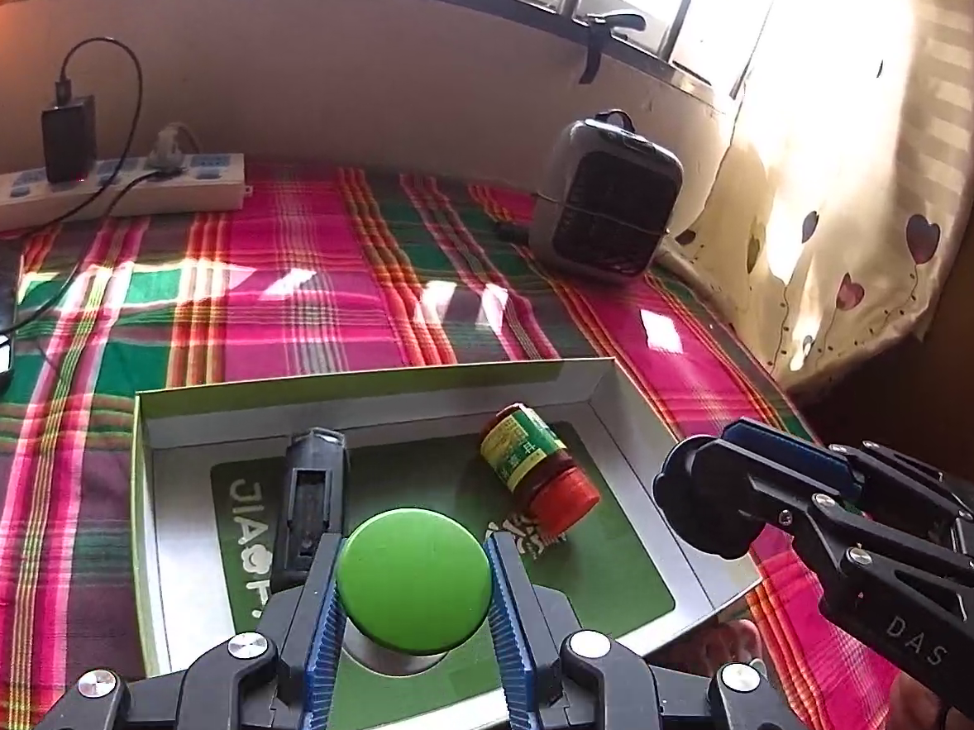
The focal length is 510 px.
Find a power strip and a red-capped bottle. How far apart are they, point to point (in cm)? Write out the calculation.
Power strip: at (193, 193), depth: about 34.5 cm
Red-capped bottle: at (538, 467), depth: about 20.7 cm
Difference in the image plane: about 29.7 cm
Depth difference = 34.5 - 20.7 = 13.8 cm
Total distance = sqrt(difference in the image plane^2 + depth difference^2) = sqrt(29.7^2 + 13.8^2) = 32.7 cm
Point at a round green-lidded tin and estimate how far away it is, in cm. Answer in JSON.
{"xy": [414, 583], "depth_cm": 10.1}
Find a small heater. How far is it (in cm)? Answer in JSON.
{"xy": [608, 202], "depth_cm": 36.4}
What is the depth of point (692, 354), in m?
0.383
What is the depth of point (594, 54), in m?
0.423
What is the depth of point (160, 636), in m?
0.141
